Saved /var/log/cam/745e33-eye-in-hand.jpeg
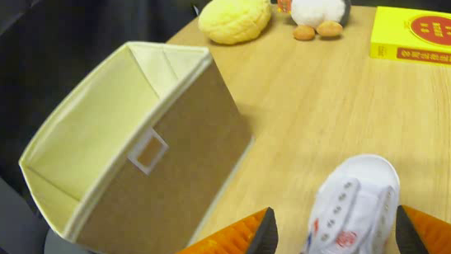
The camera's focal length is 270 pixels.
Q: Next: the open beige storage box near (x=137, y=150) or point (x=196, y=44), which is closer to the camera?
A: Looking at the open beige storage box near (x=137, y=150) and point (x=196, y=44), the camera sits closer to the open beige storage box near (x=137, y=150).
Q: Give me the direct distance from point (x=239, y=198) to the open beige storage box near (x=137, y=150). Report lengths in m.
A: The vector from point (x=239, y=198) to the open beige storage box near (x=137, y=150) has a length of 0.17 meters.
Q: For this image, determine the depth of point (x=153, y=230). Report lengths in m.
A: From where the picture was taken, point (x=153, y=230) is about 0.27 meters away.
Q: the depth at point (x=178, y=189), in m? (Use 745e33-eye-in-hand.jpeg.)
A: Looking through the camera, point (x=178, y=189) is about 0.29 meters away.
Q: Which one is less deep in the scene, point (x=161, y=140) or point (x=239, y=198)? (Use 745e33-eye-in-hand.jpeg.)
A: Weighing point (x=161, y=140) against point (x=239, y=198) for camera distance, the nearer is point (x=161, y=140).
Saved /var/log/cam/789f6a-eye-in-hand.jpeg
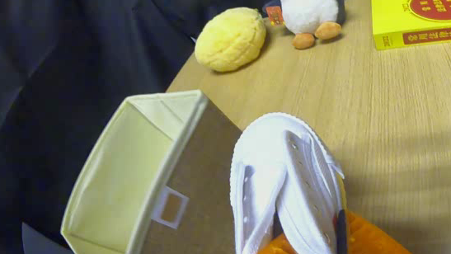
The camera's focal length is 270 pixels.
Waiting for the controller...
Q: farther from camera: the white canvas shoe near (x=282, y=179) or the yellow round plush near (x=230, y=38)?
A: As for the white canvas shoe near (x=282, y=179) and the yellow round plush near (x=230, y=38), the farther away is the yellow round plush.
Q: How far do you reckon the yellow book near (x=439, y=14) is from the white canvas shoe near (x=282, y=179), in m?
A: Taking depth into account, the yellow book near (x=439, y=14) and the white canvas shoe near (x=282, y=179) are 0.45 meters apart.
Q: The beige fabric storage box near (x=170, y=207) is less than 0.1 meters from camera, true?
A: nope
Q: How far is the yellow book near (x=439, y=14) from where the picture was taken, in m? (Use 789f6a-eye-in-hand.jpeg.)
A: The z-distance from the camera to the yellow book near (x=439, y=14) is 0.31 meters.
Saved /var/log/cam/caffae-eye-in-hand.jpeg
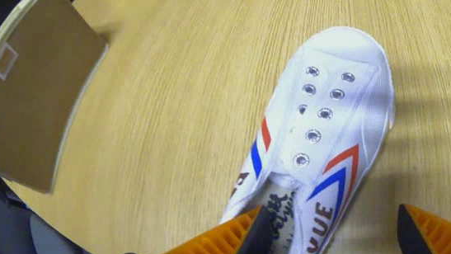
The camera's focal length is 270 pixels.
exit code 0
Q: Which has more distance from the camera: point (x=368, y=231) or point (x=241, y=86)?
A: Between point (x=241, y=86) and point (x=368, y=231), the greater distance from the camera belongs to point (x=241, y=86).
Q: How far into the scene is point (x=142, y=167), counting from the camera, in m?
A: The distance from the camera to point (x=142, y=167) is 0.26 meters.
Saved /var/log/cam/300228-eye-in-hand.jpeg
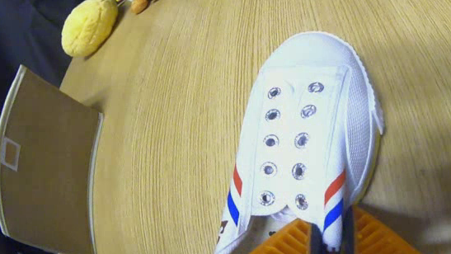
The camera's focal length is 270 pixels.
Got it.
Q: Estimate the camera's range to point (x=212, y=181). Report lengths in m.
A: In camera coordinates, point (x=212, y=181) has a depth of 0.23 meters.
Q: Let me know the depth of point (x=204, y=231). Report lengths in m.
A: From the lens, point (x=204, y=231) is about 0.22 meters away.
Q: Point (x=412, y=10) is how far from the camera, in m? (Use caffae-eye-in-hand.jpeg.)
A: The distance from the camera to point (x=412, y=10) is 0.22 meters.
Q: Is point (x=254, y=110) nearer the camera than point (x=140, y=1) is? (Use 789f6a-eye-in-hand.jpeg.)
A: yep
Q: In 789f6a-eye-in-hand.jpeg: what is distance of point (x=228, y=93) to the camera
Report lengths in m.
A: By my estimate, point (x=228, y=93) is 0.56 meters from the camera.
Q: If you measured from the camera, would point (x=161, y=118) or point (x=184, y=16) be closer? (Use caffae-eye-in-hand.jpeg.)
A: Of point (x=161, y=118) and point (x=184, y=16), nearest the camera position is point (x=161, y=118).
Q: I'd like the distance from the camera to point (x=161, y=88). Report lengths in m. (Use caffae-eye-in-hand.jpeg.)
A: From the lens, point (x=161, y=88) is about 0.30 meters away.
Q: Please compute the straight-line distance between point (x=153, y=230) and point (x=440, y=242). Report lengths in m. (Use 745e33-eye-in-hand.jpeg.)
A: The real-world distance between point (x=153, y=230) and point (x=440, y=242) is approximately 0.26 meters.
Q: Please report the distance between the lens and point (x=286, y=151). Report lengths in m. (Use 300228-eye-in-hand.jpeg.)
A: The distance from the camera to point (x=286, y=151) is 0.15 meters.
